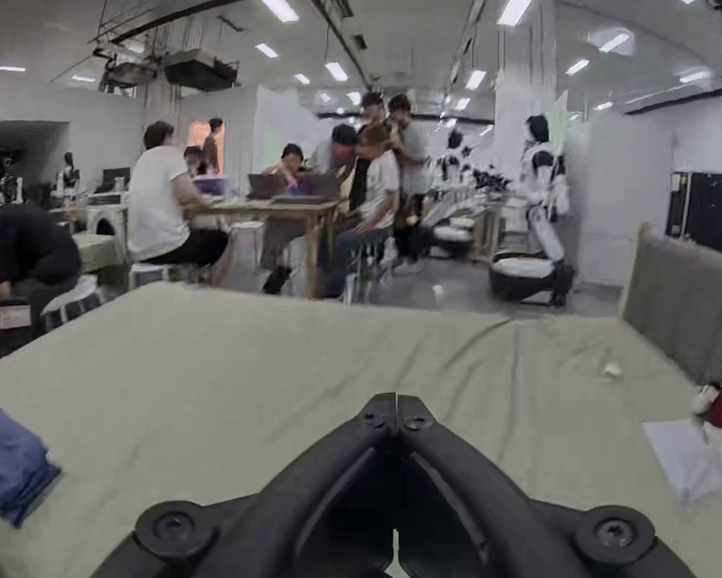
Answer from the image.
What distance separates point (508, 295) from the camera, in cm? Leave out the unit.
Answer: 238.2
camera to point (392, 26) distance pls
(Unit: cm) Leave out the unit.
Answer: 543.3
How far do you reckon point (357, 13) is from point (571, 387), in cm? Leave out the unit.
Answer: 772.0
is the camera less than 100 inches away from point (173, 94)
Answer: no
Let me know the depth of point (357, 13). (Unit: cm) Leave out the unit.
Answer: 518.5
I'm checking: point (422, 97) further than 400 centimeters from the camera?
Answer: yes
